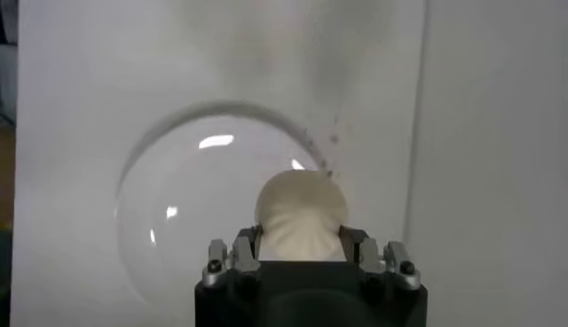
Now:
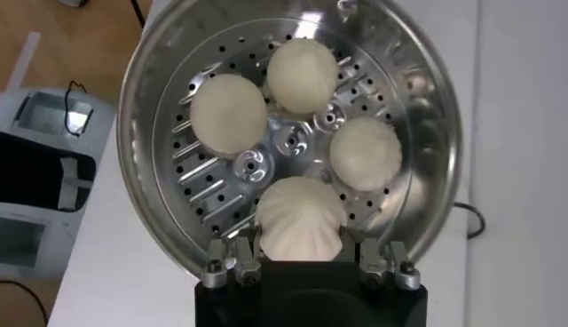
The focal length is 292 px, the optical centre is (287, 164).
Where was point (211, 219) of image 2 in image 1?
out of view
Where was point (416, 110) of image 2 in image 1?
out of view
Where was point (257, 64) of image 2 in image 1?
out of view
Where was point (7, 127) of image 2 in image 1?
out of view
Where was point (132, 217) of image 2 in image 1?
out of view
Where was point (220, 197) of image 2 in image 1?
out of view
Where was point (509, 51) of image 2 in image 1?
out of view
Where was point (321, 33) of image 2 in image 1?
out of view
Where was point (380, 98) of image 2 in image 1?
out of view
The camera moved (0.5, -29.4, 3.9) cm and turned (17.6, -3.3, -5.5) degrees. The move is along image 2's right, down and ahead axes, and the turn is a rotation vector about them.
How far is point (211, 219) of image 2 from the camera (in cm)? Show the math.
In image 1: out of view, so can't triangulate
Depth by eye ≈ 28.1 cm
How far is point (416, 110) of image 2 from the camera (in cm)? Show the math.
In image 1: out of view, so can't triangulate
Depth by eye ≈ 30.3 cm
